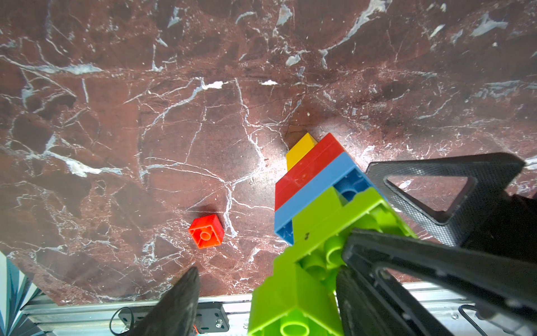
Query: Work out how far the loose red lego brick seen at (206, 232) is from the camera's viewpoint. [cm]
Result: about 23.2 centimeters
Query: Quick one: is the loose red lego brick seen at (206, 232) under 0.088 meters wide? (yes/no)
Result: yes
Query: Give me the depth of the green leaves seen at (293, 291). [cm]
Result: about 8.2 centimeters
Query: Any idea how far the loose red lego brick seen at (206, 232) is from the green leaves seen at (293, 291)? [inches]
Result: about 6.9 inches
